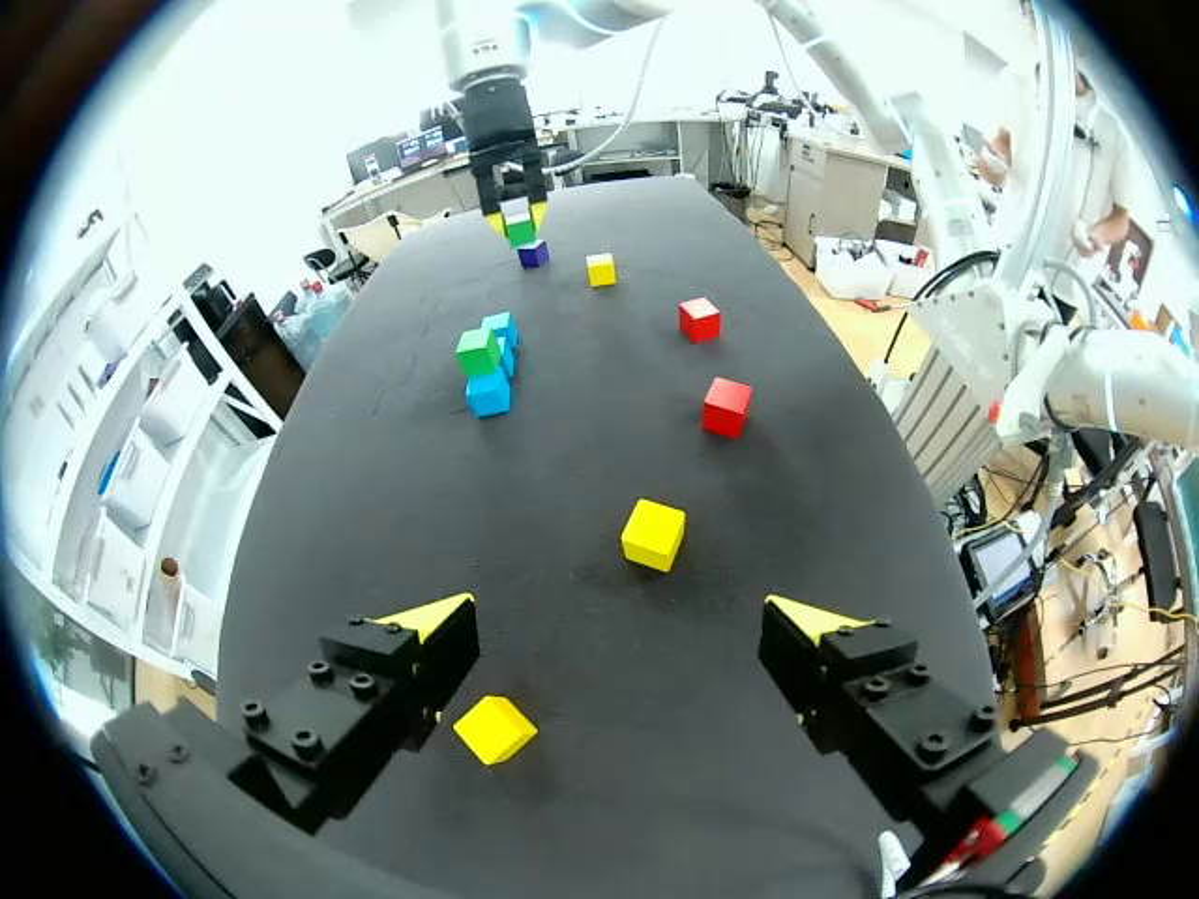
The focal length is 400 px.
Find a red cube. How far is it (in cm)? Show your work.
Position in the image: (725, 403)
Opposite edges: (719, 432), (733, 382)
Size in the image = √((733 − 719)² + (432 − 382)²) = 52 px
Physical size ≈ 4.0 cm
Depth = focal length × physical size / size in the image = 400 × 4.0 / 52 = 30.8 cm
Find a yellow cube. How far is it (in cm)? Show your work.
Position in the image: (651, 538)
Opposite edges: (642, 564), (662, 504)
Size in the image = √((662 − 642)² + (564 − 504)²) = 63 px
Physical size ≈ 3.9 cm
Depth = focal length × physical size / size in the image = 400 × 3.9 / 63 = 24.8 cm
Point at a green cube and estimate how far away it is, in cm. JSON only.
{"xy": [476, 351], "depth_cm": 30.5}
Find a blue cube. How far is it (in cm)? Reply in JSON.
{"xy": [489, 392], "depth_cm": 31.8}
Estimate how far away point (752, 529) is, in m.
0.254
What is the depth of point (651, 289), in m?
0.432
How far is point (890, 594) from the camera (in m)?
0.210
